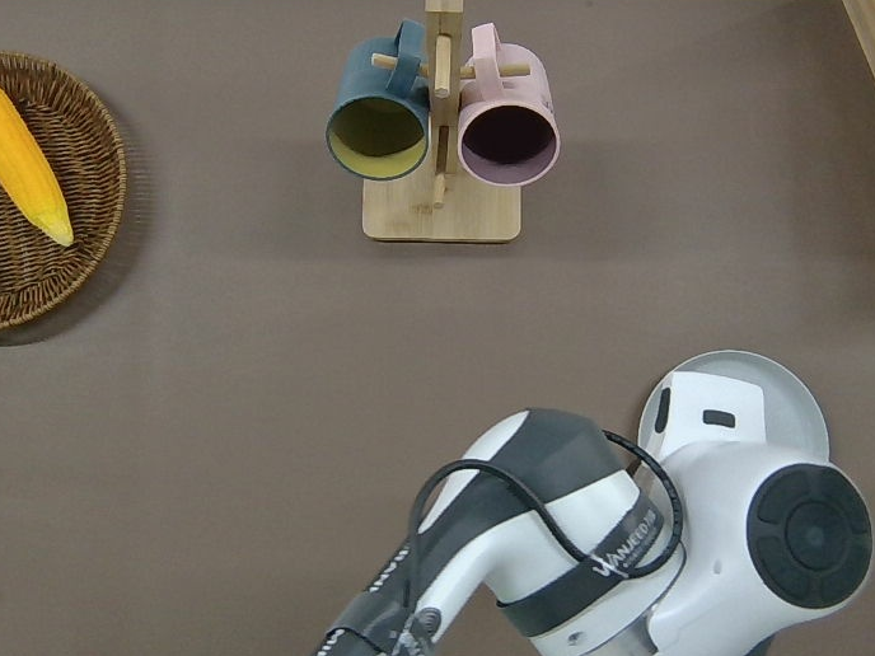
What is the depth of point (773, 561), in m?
0.405
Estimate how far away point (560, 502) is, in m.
0.434
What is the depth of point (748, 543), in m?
0.409
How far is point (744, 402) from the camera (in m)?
0.573
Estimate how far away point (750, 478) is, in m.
0.426
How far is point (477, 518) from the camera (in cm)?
42.9
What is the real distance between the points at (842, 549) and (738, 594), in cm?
5.3
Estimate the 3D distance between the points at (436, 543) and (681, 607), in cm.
12.2
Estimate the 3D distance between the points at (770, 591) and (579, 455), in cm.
10.8
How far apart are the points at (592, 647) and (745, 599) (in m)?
0.079
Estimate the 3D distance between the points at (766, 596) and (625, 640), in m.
0.071
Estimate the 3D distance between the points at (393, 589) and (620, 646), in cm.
11.6
